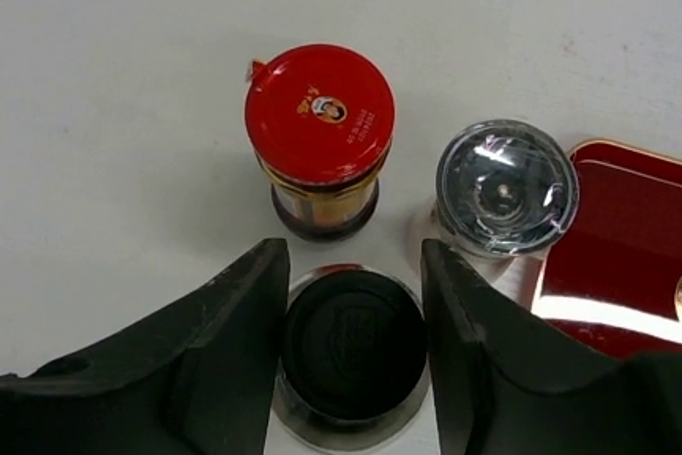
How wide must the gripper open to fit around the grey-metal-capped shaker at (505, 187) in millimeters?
63
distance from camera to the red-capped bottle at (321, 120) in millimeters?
266
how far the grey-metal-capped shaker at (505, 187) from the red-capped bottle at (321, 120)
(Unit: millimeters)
85
